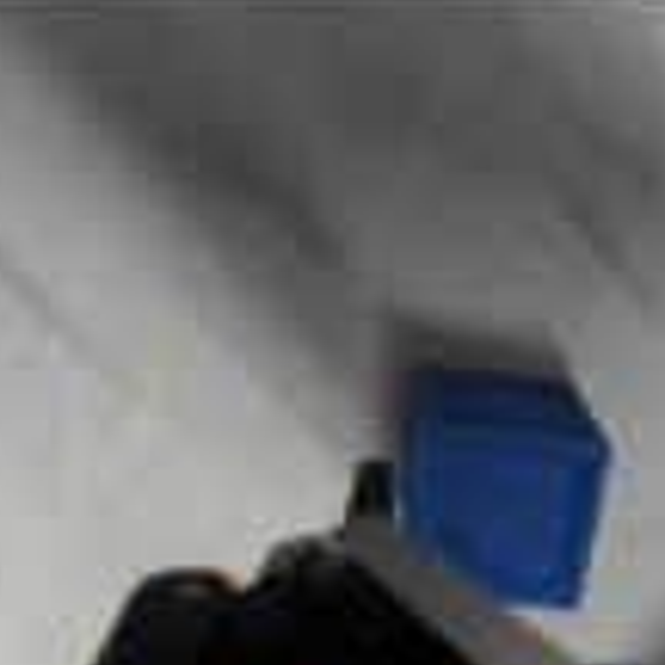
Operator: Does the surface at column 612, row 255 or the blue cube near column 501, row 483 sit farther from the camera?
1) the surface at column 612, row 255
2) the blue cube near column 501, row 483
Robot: 1
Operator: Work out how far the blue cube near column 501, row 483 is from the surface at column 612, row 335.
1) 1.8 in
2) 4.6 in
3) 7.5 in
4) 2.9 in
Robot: 4
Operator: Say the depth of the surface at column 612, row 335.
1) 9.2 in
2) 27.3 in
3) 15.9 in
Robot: 1
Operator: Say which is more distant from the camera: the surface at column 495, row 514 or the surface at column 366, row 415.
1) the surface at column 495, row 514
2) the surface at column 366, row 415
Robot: 2
